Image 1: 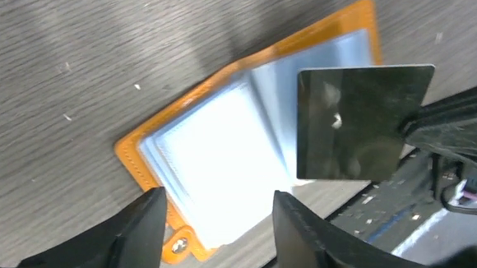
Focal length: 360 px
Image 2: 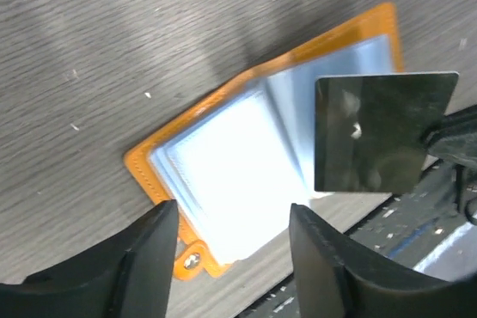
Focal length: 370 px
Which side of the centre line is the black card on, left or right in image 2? right
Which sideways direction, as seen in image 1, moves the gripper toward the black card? right
